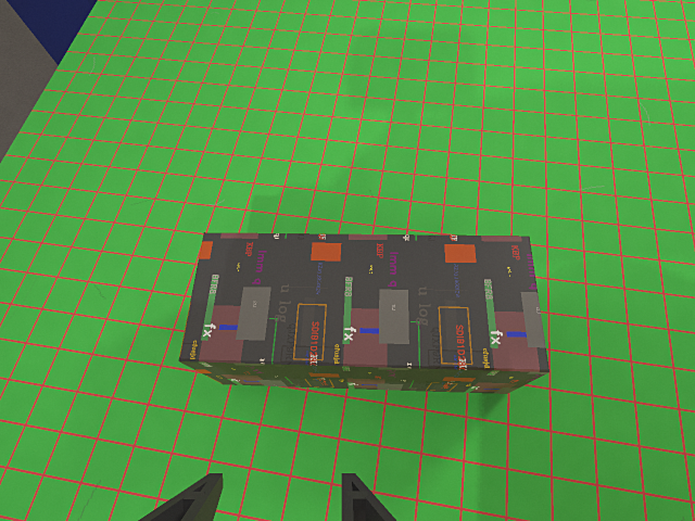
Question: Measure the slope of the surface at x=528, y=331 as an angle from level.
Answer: 0°

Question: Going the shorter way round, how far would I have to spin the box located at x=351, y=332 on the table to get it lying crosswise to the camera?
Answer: 2°

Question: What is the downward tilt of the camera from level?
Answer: 65°

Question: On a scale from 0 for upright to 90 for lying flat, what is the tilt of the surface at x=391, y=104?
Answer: 90°

